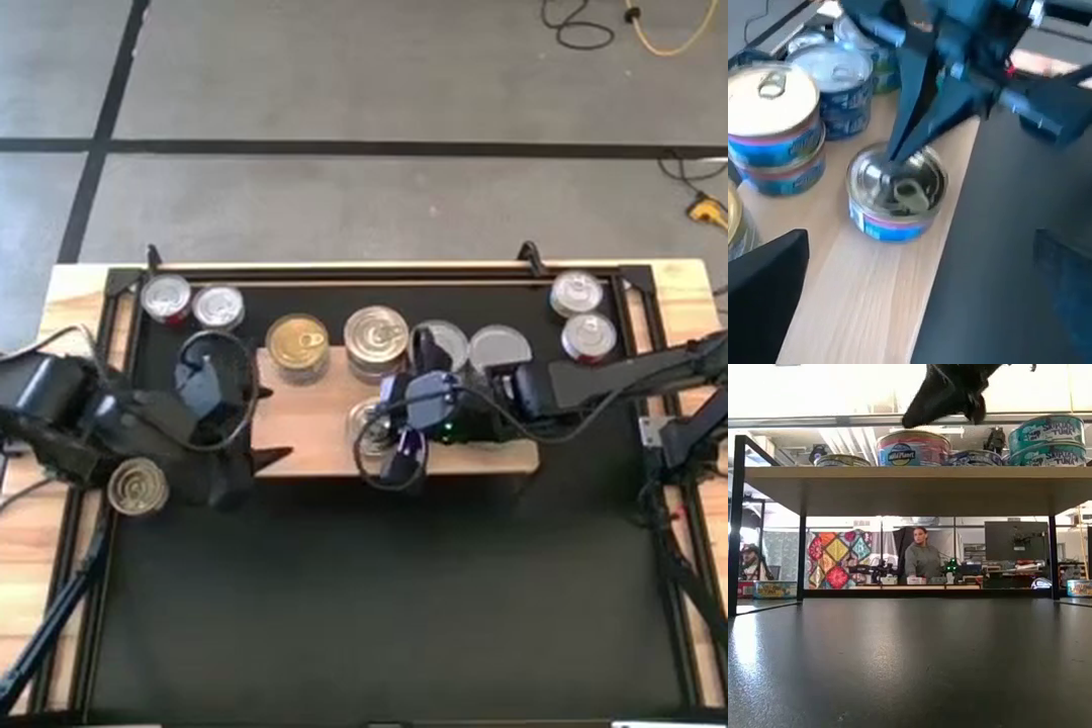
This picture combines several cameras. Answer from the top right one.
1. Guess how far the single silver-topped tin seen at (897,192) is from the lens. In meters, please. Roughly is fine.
0.26 m
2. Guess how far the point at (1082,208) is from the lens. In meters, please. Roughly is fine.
0.51 m
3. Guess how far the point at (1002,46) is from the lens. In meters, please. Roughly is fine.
0.22 m
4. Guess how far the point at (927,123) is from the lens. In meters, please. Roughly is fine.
0.23 m
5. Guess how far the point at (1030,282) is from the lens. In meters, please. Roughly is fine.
0.43 m
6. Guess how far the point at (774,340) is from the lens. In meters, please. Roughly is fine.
0.08 m
